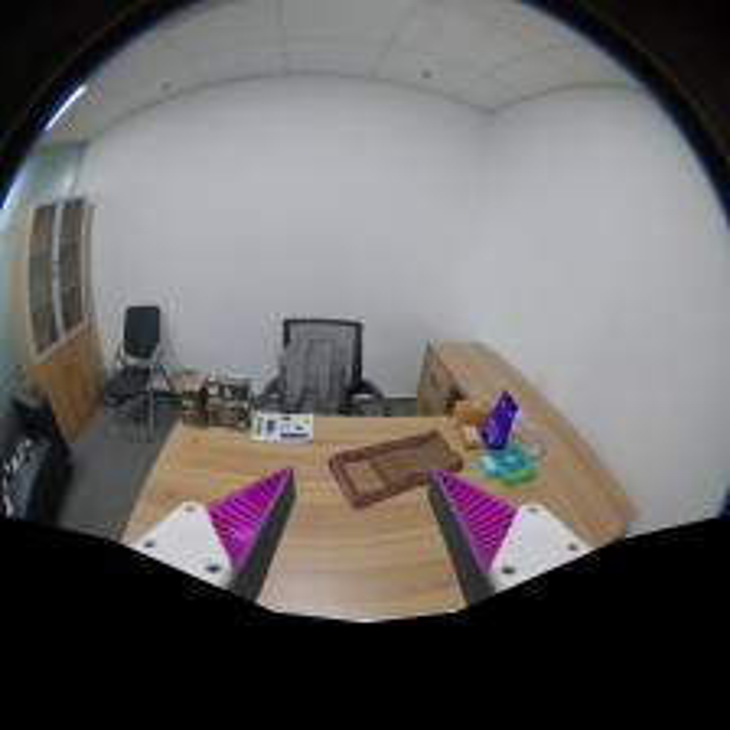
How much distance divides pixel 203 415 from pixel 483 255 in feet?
6.509

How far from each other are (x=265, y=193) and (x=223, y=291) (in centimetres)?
71.9

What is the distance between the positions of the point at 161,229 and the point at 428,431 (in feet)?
6.816

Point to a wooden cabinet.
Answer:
(50, 311)

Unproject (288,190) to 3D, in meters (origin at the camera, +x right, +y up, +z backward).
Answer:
(-0.494, 1.111, -1.536)

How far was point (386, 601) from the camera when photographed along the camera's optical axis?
0.414 metres

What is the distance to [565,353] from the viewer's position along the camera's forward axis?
116.1 centimetres

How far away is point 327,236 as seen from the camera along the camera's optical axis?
171.9 centimetres

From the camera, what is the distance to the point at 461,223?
1818mm

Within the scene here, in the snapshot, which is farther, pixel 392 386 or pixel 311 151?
pixel 392 386

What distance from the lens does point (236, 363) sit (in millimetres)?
1968

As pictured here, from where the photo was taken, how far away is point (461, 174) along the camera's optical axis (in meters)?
1.651

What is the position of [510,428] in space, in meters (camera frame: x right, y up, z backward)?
(0.462, -0.206, -0.814)

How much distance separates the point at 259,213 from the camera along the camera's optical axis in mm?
1564

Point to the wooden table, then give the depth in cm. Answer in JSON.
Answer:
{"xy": [360, 555], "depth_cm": 51.4}

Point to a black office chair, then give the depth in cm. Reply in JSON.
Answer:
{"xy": [356, 350], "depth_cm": 147.9}

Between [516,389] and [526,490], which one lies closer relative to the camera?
[526,490]

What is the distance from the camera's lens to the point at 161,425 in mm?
1698

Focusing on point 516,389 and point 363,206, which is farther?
point 363,206

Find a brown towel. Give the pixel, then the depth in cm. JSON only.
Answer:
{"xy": [392, 470], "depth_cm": 73.3}

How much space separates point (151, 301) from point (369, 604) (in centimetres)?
221.7
